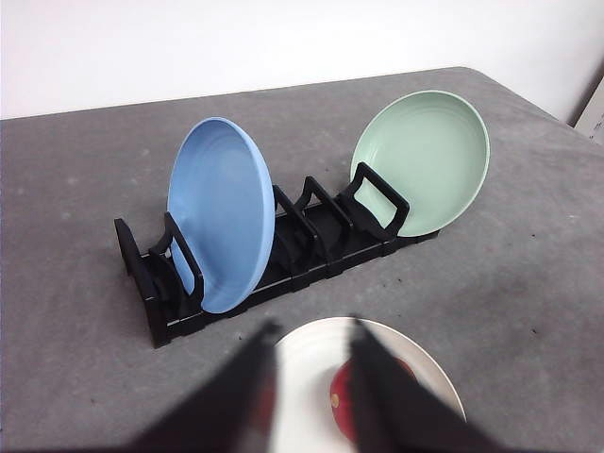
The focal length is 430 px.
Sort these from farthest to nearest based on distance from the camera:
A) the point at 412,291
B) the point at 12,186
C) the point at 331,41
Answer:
the point at 331,41
the point at 12,186
the point at 412,291

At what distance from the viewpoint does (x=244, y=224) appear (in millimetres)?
432

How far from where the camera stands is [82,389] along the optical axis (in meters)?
0.401

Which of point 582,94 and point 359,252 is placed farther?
point 582,94

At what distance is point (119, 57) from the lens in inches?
28.37

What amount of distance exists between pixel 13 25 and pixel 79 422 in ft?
1.881

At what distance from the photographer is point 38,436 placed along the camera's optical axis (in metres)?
0.366

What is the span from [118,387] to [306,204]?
1.001ft

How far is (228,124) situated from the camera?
16.65 inches

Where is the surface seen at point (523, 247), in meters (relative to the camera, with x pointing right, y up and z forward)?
(0.306, -0.032, 0.630)

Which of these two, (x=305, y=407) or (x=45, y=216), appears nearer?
(x=305, y=407)

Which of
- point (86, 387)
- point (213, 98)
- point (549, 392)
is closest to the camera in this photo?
point (86, 387)

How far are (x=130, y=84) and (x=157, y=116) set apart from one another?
2.84 inches

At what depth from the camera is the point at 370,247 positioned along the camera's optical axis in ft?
1.828

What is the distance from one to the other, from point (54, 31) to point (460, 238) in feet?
2.247

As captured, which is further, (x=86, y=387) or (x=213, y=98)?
(x=213, y=98)

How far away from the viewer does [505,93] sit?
103.2 cm

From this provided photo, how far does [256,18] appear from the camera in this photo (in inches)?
31.10

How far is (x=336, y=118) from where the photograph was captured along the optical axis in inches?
33.10

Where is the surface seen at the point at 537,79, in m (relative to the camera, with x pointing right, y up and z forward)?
(0.687, 0.449, 1.325)

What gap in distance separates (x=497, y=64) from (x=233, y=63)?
0.772 metres

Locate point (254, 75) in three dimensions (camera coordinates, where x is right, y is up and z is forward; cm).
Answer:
(-12.0, 30.1, 86.3)

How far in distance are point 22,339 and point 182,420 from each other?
451 mm
